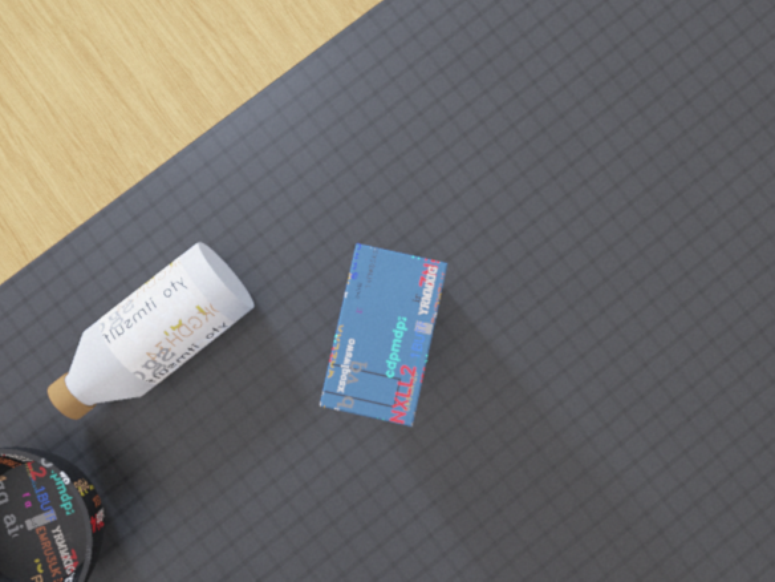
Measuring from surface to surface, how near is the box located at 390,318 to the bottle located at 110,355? around 7.7cm
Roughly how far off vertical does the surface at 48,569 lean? around 90 degrees
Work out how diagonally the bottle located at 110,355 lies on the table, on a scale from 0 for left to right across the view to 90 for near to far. around 39 degrees
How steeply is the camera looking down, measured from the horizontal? around 87 degrees
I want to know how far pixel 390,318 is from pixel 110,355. around 22.4cm
